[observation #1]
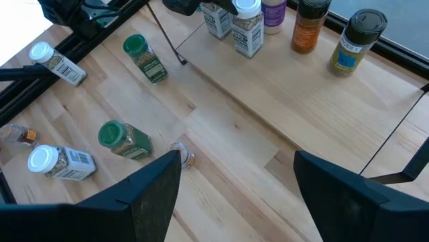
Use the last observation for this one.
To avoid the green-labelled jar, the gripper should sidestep right.
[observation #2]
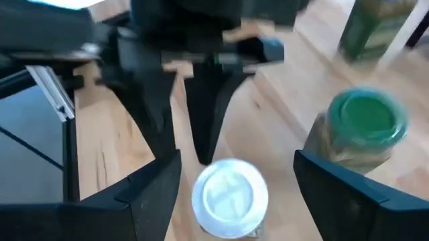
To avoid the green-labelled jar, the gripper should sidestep left.
